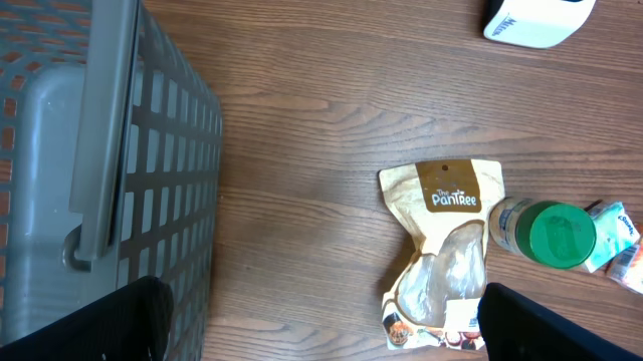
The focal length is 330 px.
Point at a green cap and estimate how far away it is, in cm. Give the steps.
Position in the image: (555, 227)
Endpoints: (546, 263), (566, 203)
Apparent span = sqrt((566 - 546)**2 + (263 - 203)**2) = 63 px
True span ~ 6.3 cm
Distance from the camera = focal length * true span / apparent span = 330 * 6.3 / 63 = 33.0 cm
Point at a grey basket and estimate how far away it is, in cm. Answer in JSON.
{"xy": [111, 115], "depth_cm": 13.2}
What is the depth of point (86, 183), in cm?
13.1
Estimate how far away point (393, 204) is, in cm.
37.8
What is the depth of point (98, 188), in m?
0.132
